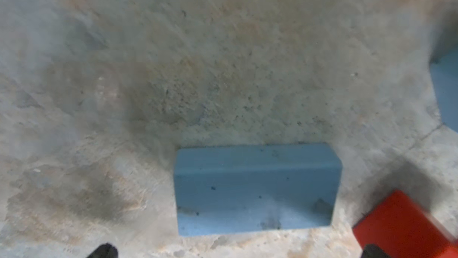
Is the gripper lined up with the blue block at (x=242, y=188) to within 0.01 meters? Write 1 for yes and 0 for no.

0

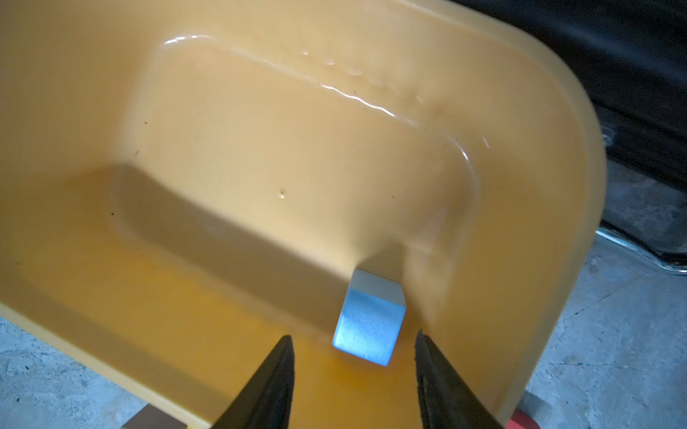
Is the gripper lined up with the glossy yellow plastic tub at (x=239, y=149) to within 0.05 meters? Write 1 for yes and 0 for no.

0

